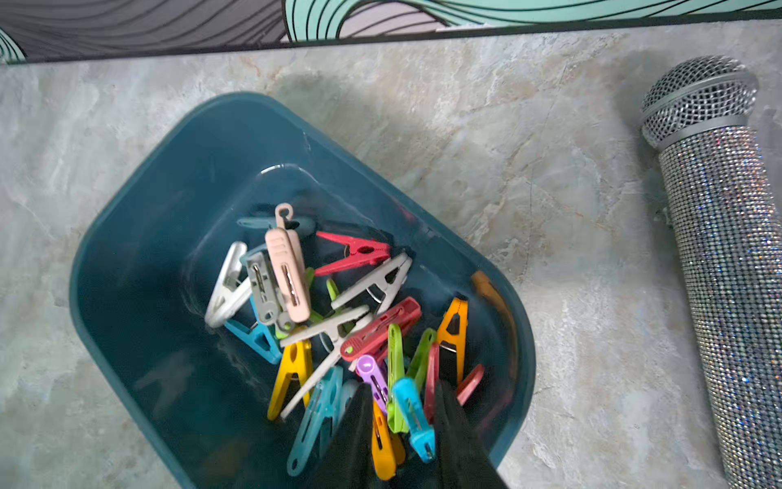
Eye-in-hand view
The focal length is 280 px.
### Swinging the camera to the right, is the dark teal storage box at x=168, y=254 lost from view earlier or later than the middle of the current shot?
earlier

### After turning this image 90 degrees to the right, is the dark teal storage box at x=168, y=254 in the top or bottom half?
top

